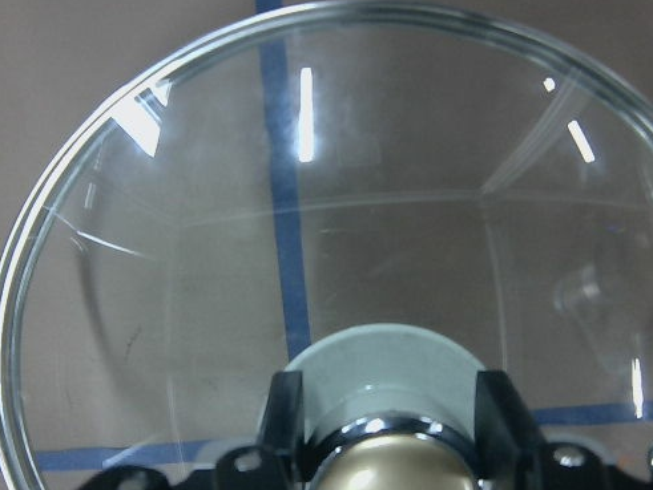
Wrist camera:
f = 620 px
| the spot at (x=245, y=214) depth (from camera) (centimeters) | 25.1 |
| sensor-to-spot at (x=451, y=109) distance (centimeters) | 24.2 |
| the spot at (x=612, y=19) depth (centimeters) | 23.4 |
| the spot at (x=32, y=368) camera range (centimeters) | 26.6 |
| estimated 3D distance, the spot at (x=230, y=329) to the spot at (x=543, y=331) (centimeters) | 13.3 |
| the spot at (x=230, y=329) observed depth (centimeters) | 26.3 |
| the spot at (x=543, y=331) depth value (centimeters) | 26.4 |
